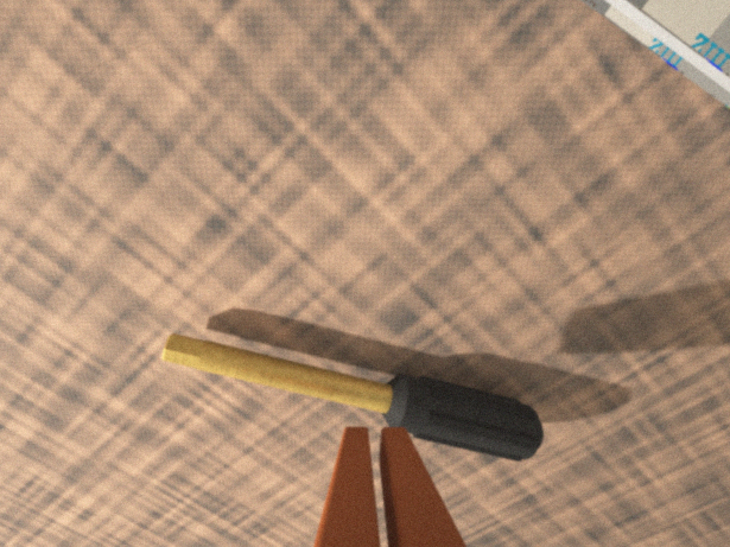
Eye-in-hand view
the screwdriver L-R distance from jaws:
right by 9 mm
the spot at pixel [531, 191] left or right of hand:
right
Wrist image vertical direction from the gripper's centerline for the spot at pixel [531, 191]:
up
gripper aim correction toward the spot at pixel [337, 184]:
left by 10 mm and up by 56 mm
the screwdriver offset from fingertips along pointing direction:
18 mm
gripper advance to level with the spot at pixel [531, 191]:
32 mm
